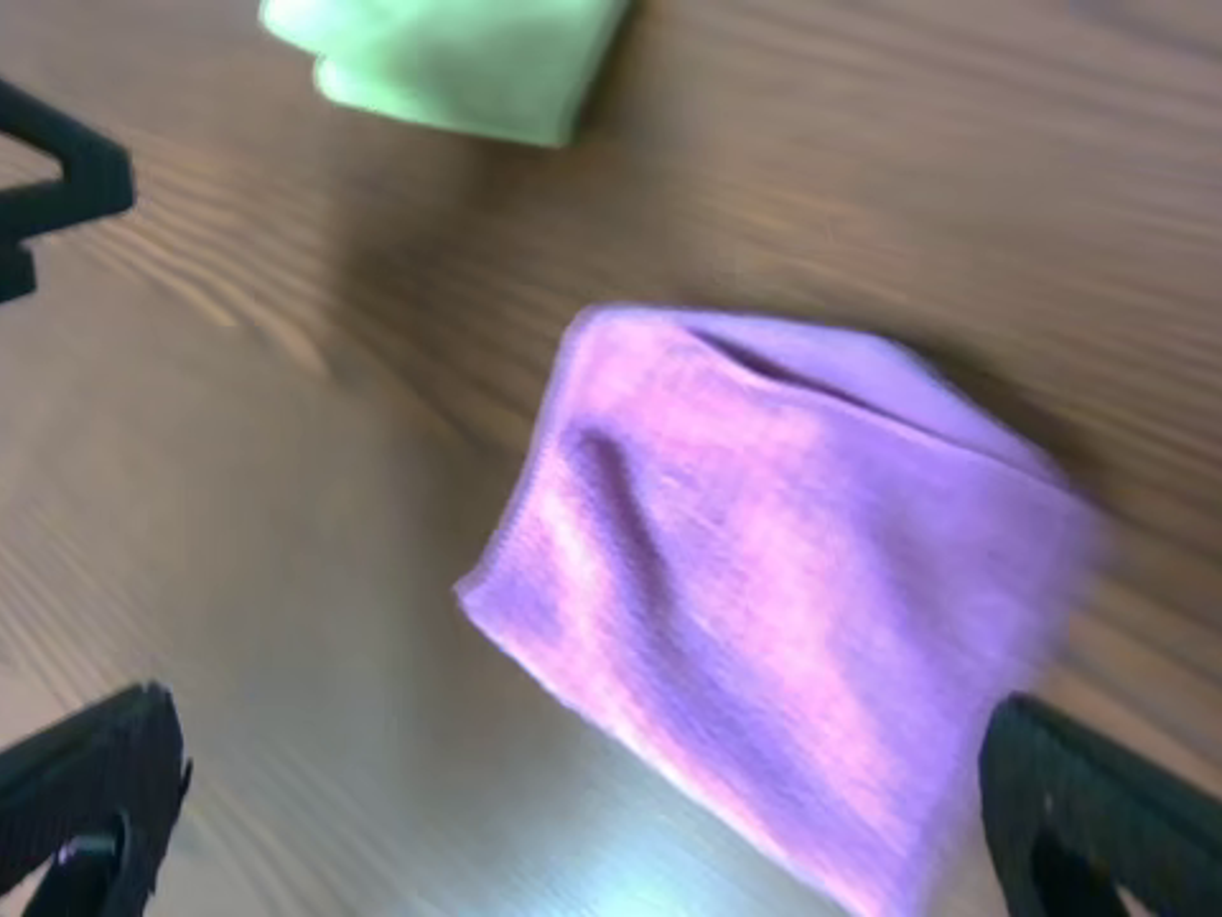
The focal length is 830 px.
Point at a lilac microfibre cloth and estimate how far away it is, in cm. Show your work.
Location: (775, 582)
Endpoints: (671, 778), (883, 342)
Size in pixels = sqrt((883 - 671)^2 + (778 - 342)^2) = 485 px
Real size ≈ 13.1 cm
Depth = focal length * real size / size in pixels = 830 * 13.1 / 485 = 22.4 cm
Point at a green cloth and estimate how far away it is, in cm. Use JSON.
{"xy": [459, 64], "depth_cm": 35.0}
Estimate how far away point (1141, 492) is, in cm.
23.4
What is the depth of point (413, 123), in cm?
38.8
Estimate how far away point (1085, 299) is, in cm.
25.6
